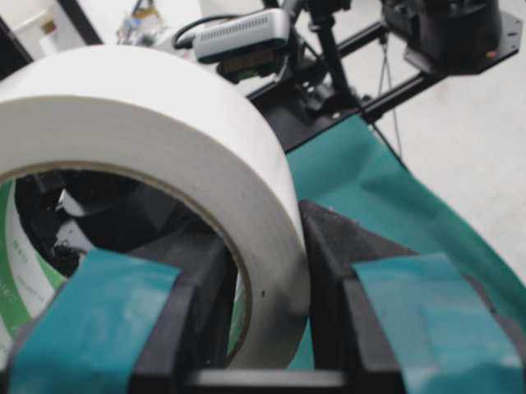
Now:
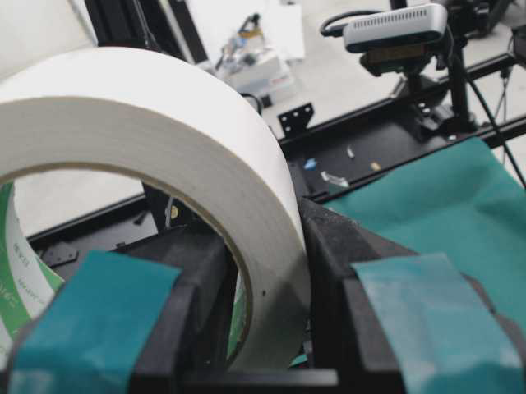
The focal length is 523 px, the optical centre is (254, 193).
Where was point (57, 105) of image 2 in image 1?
moved
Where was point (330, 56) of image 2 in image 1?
hidden
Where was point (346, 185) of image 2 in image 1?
hidden
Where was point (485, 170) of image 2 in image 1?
[366, 148]
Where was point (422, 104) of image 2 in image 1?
[306, 83]
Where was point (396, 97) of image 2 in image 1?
[279, 80]
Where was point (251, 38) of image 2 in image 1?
[146, 17]
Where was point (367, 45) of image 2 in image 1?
[218, 57]
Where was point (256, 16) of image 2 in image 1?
out of view
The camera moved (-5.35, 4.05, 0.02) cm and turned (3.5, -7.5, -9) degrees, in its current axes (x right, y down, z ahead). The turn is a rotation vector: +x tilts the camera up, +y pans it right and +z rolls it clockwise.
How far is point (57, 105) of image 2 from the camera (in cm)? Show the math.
Match in image 1: it moved, so can't triangulate
Estimated depth ~ 10.0 cm
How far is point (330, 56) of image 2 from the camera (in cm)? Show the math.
Match in image 1: hidden, so can't triangulate
Estimated depth ~ 300.2 cm
